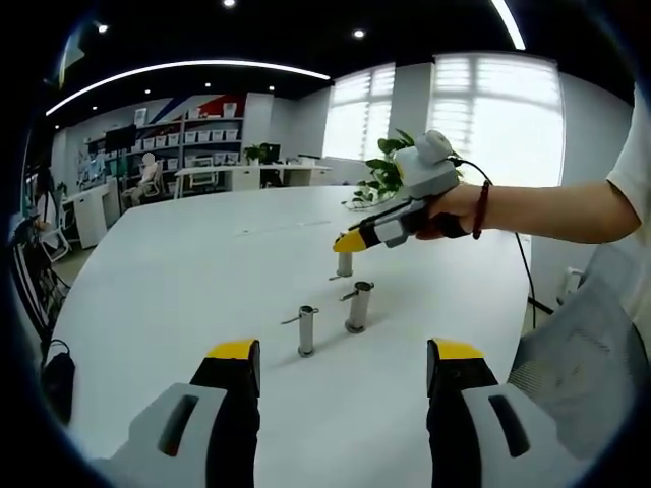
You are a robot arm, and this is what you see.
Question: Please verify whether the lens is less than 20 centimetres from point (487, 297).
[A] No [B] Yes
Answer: [A]

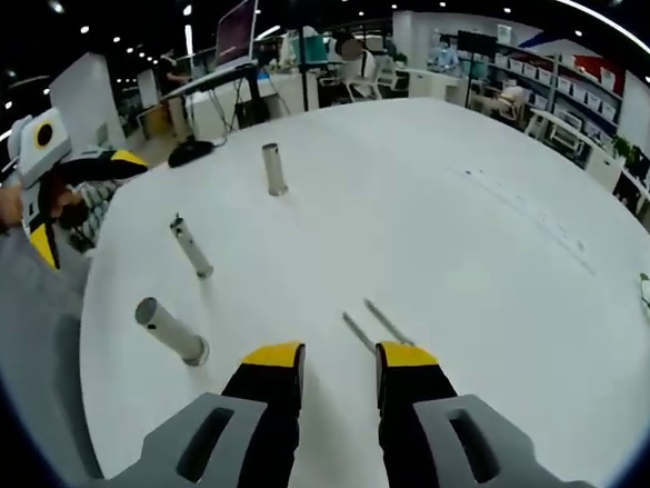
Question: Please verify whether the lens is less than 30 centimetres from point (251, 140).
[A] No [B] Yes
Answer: [A]

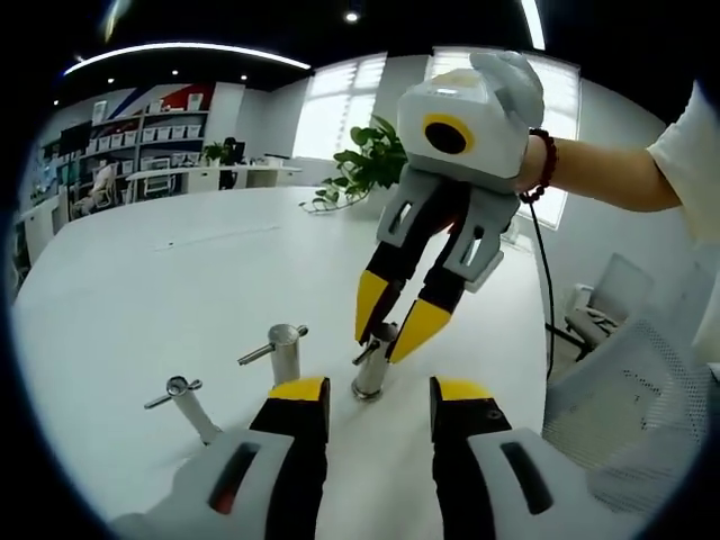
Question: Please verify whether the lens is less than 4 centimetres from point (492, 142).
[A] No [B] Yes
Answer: [A]

